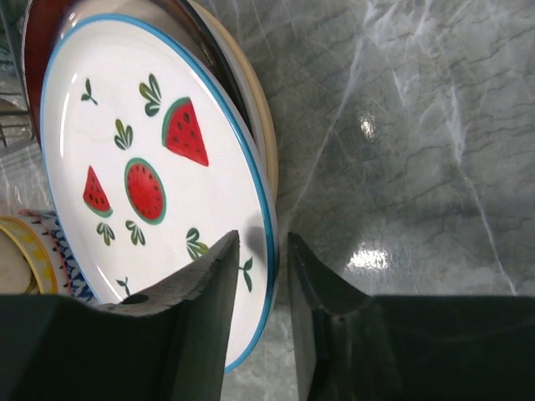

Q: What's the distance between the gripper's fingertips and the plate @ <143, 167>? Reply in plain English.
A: roughly 91mm
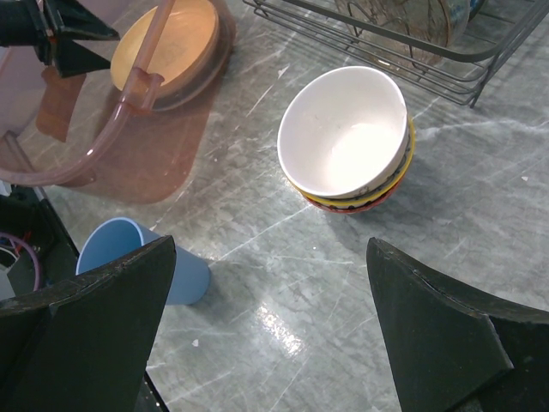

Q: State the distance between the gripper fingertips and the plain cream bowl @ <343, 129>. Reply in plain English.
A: My estimate: 224mm.
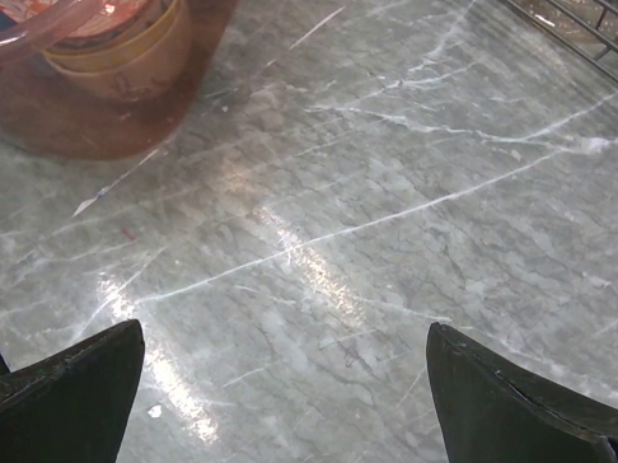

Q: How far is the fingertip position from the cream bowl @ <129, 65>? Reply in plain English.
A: The cream bowl @ <129, 65> is 289mm away.
